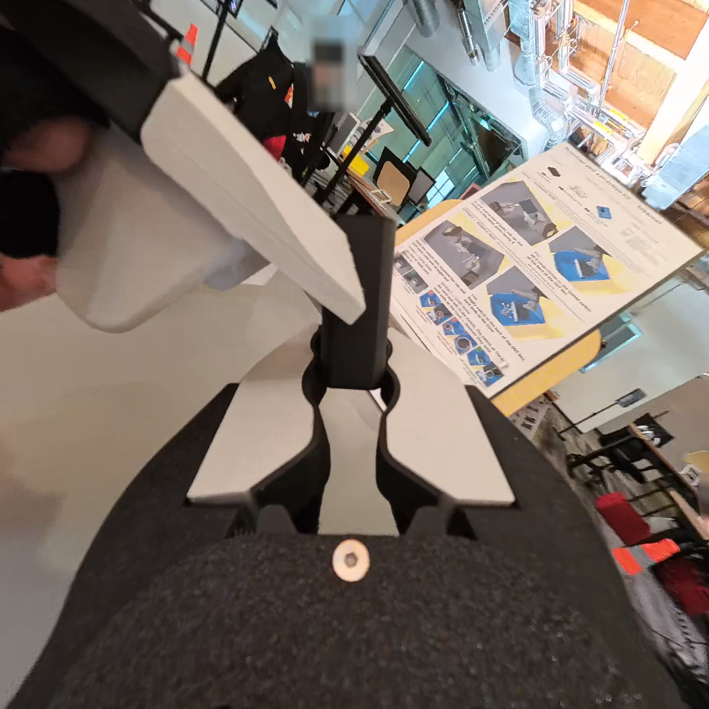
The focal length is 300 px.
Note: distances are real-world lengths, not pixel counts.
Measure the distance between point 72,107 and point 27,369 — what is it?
263 millimetres

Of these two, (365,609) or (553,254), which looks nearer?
(365,609)

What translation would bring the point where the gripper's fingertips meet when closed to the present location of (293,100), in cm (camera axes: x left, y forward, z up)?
(32.3, 143.8, 133.7)

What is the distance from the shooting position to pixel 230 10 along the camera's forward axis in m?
2.80

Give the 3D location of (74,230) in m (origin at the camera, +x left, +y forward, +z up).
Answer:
(0.064, 0.067, 0.028)

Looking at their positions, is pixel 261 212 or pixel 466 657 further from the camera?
pixel 261 212

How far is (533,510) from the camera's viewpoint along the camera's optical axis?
6.0 cm

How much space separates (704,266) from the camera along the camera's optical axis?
387.8 cm

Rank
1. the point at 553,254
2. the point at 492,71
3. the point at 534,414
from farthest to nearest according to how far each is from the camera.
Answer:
1. the point at 492,71
2. the point at 534,414
3. the point at 553,254

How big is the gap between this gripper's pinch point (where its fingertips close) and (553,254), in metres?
0.47

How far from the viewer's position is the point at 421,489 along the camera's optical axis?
0.07 m

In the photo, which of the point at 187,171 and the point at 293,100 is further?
the point at 293,100

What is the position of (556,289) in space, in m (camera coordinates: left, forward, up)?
(-0.302, 0.444, 0.097)

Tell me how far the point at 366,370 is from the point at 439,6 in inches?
291.74

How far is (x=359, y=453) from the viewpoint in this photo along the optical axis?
0.40 metres

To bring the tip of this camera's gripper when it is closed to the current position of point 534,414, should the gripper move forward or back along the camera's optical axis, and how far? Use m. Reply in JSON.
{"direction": "forward", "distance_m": 1.980}

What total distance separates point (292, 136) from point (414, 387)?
2039 millimetres

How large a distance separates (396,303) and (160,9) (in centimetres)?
504.4

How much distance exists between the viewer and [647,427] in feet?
11.41

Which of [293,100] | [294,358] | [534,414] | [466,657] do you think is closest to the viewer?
[466,657]

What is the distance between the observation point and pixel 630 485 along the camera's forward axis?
4.76 meters

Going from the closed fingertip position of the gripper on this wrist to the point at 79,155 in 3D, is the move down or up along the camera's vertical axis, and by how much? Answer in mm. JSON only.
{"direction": "up", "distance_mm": 31}

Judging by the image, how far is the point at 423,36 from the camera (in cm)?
498.4

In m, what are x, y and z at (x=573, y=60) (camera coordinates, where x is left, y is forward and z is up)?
(-2.893, 3.933, 3.894)

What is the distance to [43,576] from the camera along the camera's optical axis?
16.8 centimetres

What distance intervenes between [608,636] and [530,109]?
6064 mm

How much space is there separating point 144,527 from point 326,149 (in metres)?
2.83
